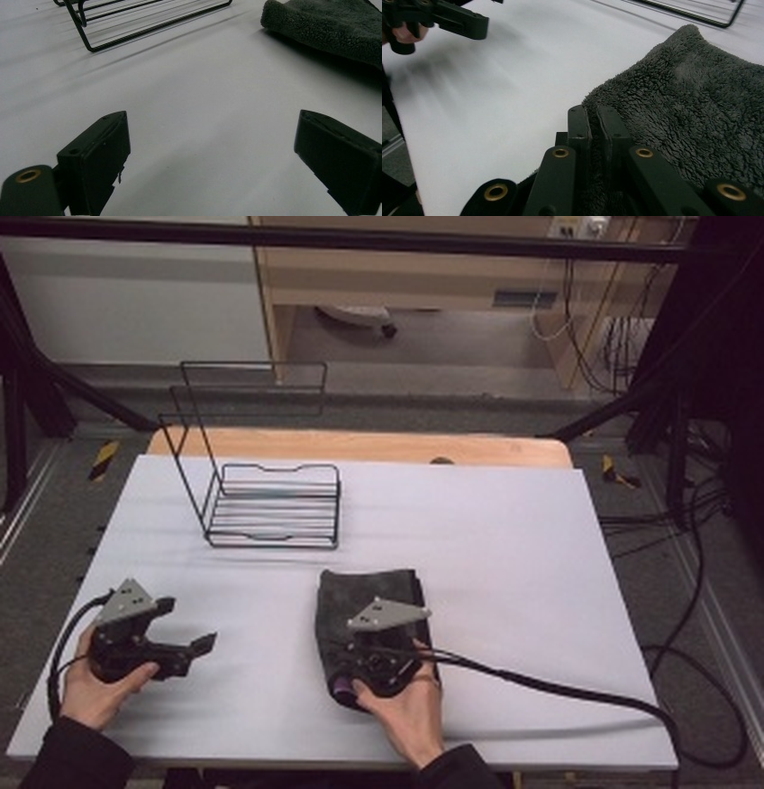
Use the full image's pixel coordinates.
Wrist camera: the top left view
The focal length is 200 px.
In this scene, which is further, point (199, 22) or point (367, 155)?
point (199, 22)

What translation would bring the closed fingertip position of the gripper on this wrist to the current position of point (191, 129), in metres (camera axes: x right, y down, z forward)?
(-0.009, 0.009, 0.041)

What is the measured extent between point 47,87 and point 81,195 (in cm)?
14.8

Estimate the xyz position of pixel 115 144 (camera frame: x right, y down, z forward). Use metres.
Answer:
(-0.030, 0.015, 0.078)

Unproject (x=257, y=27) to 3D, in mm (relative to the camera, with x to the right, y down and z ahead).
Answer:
(83, -102, 246)

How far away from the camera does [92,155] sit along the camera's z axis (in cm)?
6.4

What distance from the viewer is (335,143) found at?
6.9 centimetres

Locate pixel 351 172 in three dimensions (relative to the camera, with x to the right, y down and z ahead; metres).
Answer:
(0.053, 0.021, 0.064)

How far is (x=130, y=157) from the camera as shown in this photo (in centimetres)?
13.8

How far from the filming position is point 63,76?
17.8 cm

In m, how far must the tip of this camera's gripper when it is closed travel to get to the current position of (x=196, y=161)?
0.040

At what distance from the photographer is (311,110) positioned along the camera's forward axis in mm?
173

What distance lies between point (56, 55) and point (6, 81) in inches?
1.82

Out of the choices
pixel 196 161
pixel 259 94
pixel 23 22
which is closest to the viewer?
pixel 196 161

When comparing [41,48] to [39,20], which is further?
[39,20]

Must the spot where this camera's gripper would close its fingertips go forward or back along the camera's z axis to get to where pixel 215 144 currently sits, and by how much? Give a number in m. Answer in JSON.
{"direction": "forward", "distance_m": 0.034}

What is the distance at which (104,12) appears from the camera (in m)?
0.244

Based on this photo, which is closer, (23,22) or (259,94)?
(259,94)

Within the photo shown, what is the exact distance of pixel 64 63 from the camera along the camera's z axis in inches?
7.38

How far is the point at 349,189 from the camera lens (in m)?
0.066

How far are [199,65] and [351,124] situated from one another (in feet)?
0.473

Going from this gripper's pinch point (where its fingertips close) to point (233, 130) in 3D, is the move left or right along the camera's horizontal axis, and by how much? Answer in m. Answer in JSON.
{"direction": "right", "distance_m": 0.024}

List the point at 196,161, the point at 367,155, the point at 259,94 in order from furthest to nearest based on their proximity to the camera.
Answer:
the point at 259,94 > the point at 196,161 > the point at 367,155

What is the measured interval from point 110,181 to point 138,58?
14.7 cm

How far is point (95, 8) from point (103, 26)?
0.044 m

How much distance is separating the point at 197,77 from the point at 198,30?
0.080m

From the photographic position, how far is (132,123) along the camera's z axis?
0.506ft
